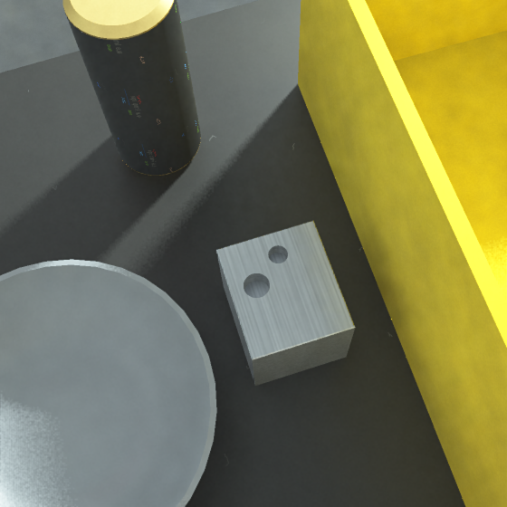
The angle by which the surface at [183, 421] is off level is 46°.
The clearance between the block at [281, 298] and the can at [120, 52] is 80 mm.
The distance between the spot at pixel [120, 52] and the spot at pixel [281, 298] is 140 mm.
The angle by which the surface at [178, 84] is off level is 90°.
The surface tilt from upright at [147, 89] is 0°.
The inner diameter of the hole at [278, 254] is 10 mm.
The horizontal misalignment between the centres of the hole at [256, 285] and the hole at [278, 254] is 20 mm.
